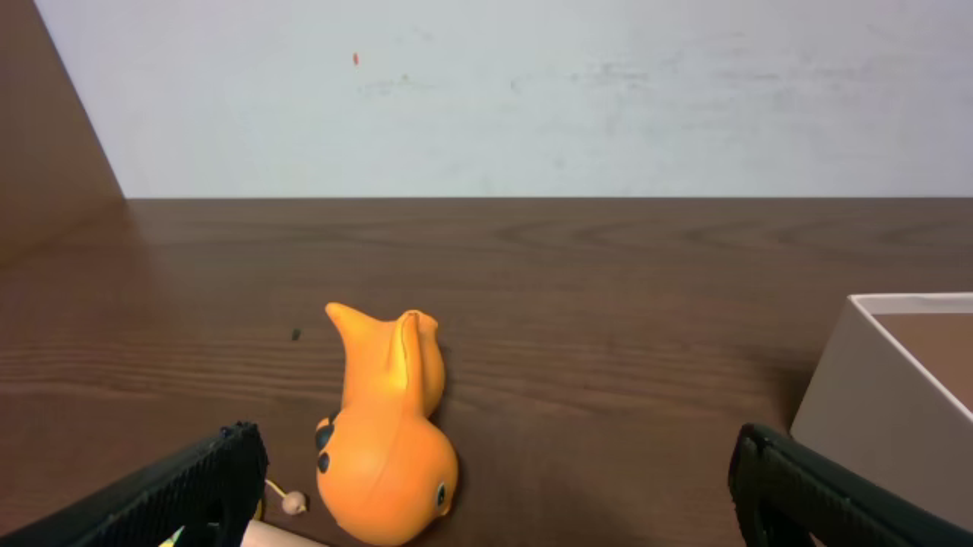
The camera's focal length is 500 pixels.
Aligning the claw with the orange duck-shaped toy in the end effector's frame takes 4.6 centimetres left and 9.9 centimetres down.
The orange duck-shaped toy lies ahead of the gripper tips, along the gripper axis, by 9.2 centimetres.
